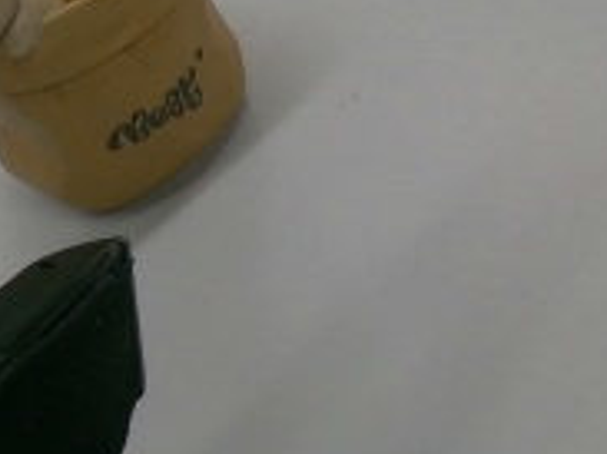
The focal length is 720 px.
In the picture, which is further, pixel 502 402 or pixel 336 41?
pixel 336 41

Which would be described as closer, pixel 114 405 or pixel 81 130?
pixel 114 405

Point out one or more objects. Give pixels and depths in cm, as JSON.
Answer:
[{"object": "tan pen cup", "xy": [107, 54], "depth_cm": 19.9}]

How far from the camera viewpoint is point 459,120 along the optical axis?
0.242 m

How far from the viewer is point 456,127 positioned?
24.1 centimetres

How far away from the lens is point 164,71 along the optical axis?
0.215 metres

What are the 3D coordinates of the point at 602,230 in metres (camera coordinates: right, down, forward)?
(0.092, 0.001, 0.213)

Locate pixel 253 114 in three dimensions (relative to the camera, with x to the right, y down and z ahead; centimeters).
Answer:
(-1.7, -4.0, 26.0)

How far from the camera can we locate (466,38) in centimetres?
25.9

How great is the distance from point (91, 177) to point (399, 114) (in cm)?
10.3

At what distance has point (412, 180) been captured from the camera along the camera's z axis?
0.767ft

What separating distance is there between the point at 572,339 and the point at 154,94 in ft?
0.462

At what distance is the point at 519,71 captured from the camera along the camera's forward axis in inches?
9.75

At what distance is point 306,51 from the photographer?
270mm

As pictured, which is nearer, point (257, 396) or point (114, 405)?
point (114, 405)

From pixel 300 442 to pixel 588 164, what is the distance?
125 mm

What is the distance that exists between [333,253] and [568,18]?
12.5cm

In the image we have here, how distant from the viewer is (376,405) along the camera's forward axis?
0.201 m
